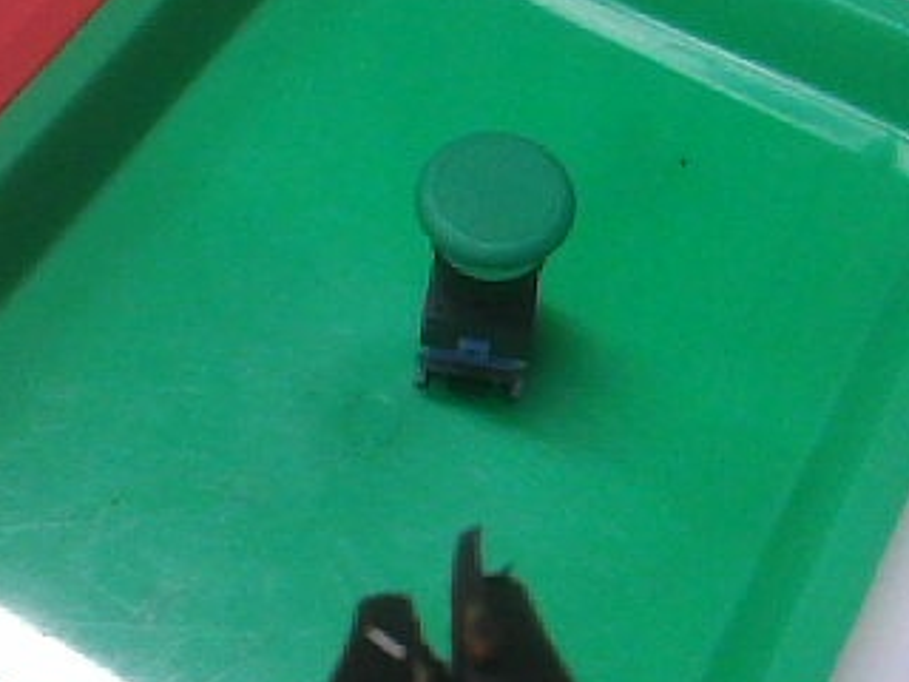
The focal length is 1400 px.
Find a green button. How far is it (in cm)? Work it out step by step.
Position in the image: (495, 200)
Endpoints: (418, 207), (575, 207)
Apparent size = 575 − 418 = 157 px
Actual size ≈ 3.6 cm
Distance = focal length × actual size / apparent size = 1400 × 3.6 / 157 = 32.1 cm
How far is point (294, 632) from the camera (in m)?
0.348
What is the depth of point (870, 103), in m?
0.432
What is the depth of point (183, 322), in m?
0.390
